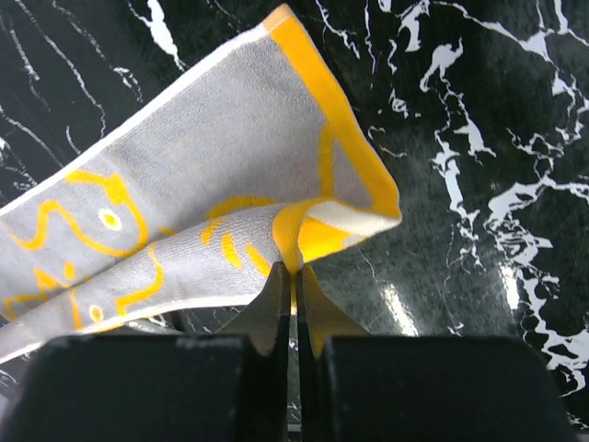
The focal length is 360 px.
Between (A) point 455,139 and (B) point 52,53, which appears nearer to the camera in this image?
(A) point 455,139

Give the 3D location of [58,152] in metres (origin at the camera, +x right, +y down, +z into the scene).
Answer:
(-0.168, -0.051, 0.251)

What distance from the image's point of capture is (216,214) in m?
0.236

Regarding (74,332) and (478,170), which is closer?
(478,170)

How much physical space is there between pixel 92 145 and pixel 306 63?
0.522ft

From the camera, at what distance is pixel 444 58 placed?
0.153 m

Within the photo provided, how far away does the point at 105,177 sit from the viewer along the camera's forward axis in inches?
9.72

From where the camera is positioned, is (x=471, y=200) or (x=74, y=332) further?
(x=74, y=332)

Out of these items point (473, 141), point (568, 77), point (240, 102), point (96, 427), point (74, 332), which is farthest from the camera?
point (74, 332)

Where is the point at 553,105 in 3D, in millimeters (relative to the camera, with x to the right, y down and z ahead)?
(108, -51, 151)

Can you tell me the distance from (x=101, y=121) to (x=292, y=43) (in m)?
0.136

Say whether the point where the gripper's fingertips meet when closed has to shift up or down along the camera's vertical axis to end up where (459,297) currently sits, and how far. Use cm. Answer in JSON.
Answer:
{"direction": "down", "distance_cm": 2.6}

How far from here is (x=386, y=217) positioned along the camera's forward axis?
7.49 inches

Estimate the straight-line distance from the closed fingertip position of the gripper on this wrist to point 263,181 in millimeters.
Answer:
80

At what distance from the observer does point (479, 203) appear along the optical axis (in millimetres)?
185

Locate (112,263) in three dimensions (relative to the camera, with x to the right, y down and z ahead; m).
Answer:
(-0.157, 0.033, 0.302)

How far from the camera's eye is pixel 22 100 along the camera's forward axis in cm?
23.3

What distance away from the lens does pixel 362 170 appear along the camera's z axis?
189 millimetres

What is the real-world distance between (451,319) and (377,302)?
4.8 centimetres

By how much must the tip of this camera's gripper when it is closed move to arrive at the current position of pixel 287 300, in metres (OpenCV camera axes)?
(-0.001, 0.002, -0.045)

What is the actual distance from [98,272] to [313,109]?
0.821ft

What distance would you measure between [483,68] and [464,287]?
0.413ft

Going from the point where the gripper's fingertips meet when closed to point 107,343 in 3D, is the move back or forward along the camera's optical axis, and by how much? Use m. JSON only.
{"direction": "back", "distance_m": 0.115}

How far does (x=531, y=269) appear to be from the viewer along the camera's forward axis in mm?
198

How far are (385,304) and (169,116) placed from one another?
181 millimetres

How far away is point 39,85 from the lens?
0.222 meters

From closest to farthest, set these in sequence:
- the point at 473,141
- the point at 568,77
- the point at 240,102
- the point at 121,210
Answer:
the point at 568,77 → the point at 473,141 → the point at 240,102 → the point at 121,210
